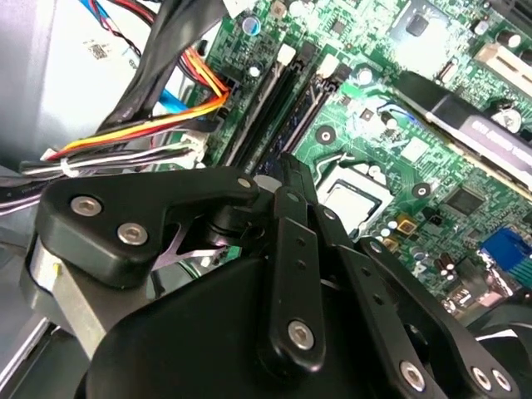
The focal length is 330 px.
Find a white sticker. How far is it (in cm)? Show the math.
Location: (414, 150)
Endpoints: (407, 159), (422, 140)
Size in pixels = √((422 − 407)² + (159 − 140)²) = 24 px
Physical size ≈ 1.4 cm
Depth = focal length × physical size ÷ size in pixels = 330 × 1.4 ÷ 24 = 19.2 cm
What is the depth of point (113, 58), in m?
0.14
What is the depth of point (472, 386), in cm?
7.4
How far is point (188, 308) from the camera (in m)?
0.07
